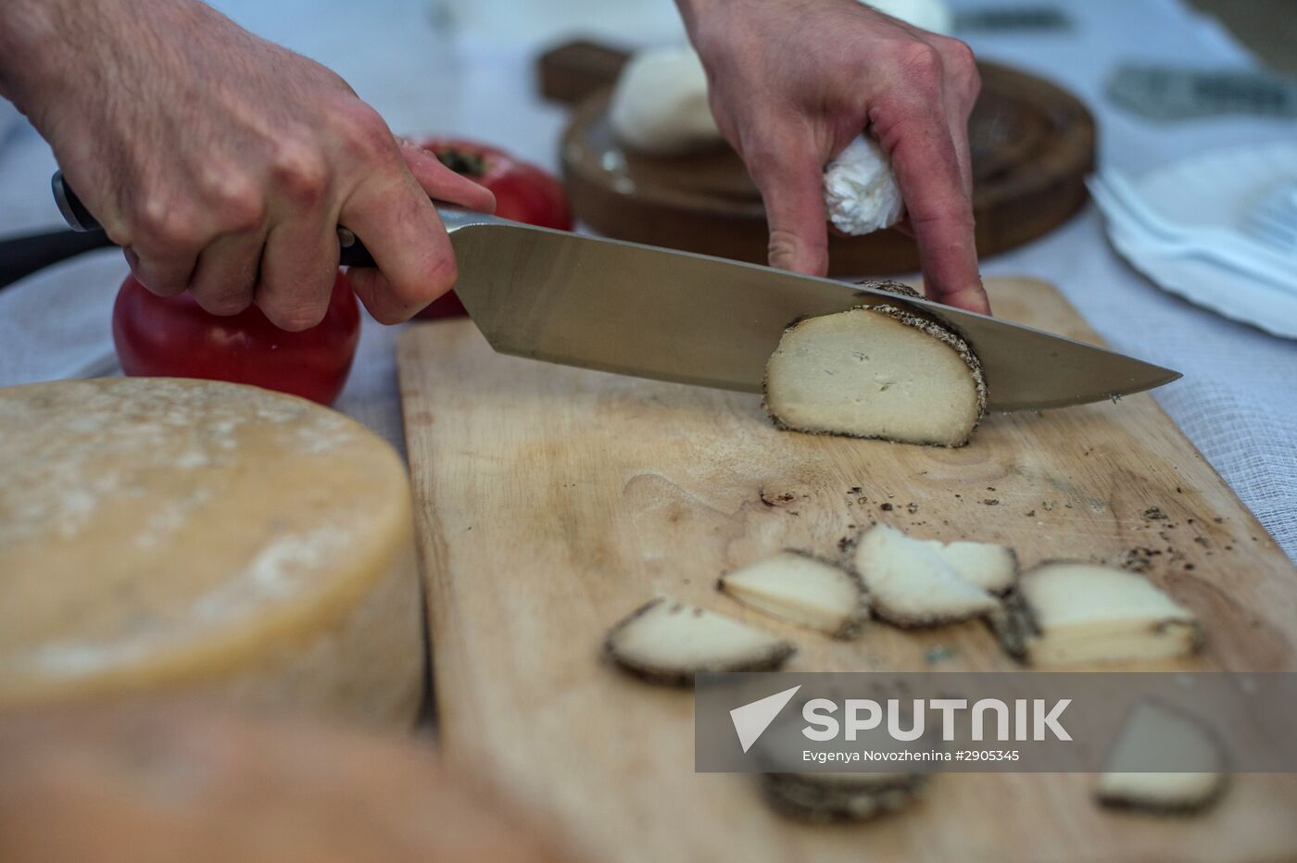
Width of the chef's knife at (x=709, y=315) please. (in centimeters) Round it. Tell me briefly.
The breadth of the chef's knife at (x=709, y=315) is about 4cm.
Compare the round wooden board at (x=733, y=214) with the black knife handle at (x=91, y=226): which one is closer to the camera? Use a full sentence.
Of the round wooden board at (x=733, y=214) and the black knife handle at (x=91, y=226), the camera is closer to the black knife handle.
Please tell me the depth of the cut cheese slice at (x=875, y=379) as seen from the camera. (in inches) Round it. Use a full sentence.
In camera coordinates, the cut cheese slice at (x=875, y=379) has a depth of 21in.
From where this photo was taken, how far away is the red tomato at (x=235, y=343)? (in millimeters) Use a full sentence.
Measured from the camera, the red tomato at (x=235, y=343) is 552mm away.
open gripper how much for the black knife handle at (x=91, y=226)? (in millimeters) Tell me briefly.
The black knife handle at (x=91, y=226) is approximately 25mm in width.
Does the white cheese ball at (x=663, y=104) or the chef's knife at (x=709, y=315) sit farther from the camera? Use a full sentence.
Comparing the chef's knife at (x=709, y=315) and the white cheese ball at (x=663, y=104), the more distant object is the white cheese ball.
